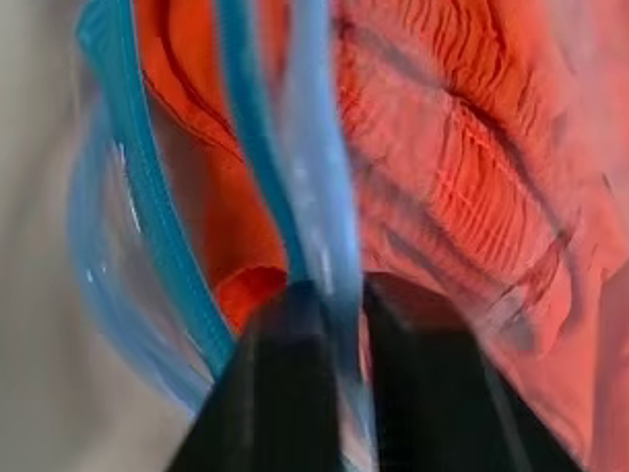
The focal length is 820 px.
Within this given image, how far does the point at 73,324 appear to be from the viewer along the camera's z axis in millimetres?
135

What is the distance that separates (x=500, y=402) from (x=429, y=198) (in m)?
0.077

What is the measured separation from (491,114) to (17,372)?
0.323 ft

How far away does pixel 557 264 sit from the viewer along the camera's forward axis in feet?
0.541

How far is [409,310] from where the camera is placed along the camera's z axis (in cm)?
8.3

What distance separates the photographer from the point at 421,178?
0.476 ft

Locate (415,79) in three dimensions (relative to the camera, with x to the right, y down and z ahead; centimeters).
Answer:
(1.9, -2.9, 15.1)

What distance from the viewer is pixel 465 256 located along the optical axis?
14.8 centimetres

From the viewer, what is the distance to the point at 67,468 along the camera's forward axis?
12.7 centimetres

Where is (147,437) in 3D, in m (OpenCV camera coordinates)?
(-0.028, 0.034, 0.137)

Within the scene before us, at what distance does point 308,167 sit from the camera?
0.098 m

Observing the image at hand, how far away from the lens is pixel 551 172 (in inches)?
6.61

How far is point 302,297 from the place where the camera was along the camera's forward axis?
8.6 centimetres

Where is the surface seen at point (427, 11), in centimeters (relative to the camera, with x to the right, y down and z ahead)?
(2.2, -4.3, 15.6)
